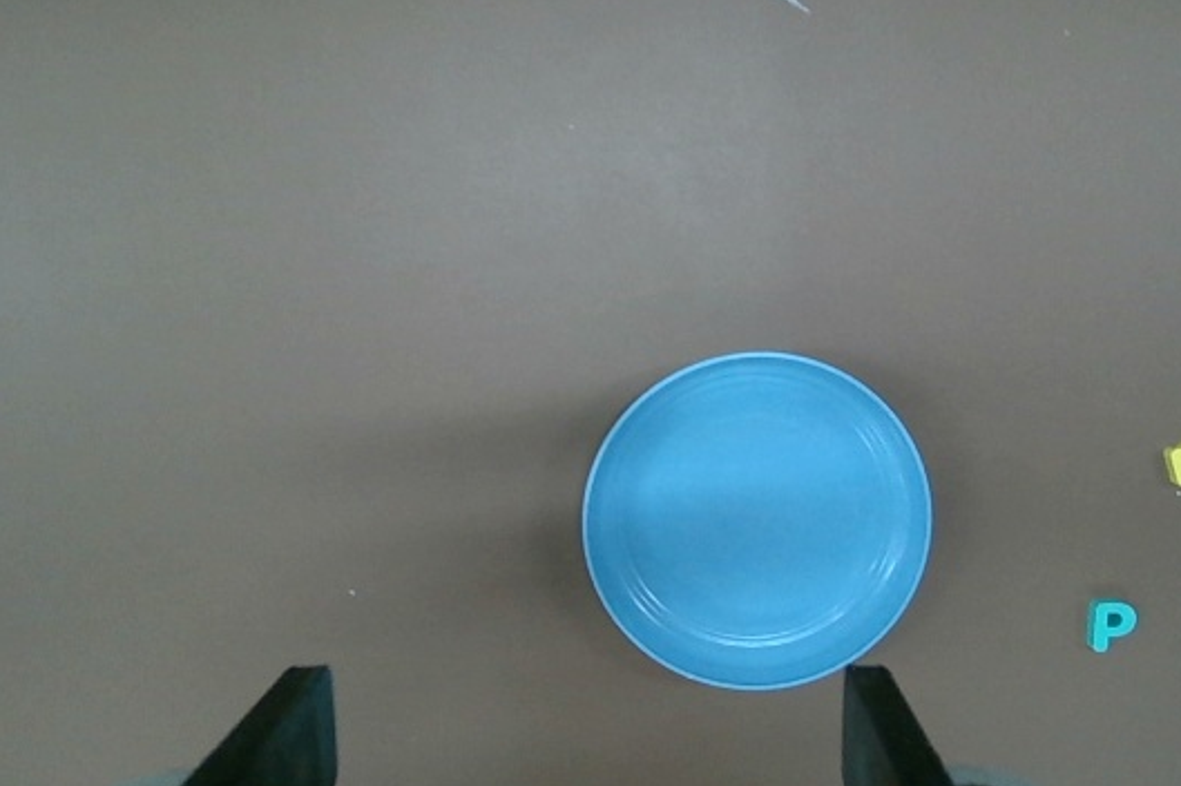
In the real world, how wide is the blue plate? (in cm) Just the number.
19.6

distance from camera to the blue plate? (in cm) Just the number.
50.4

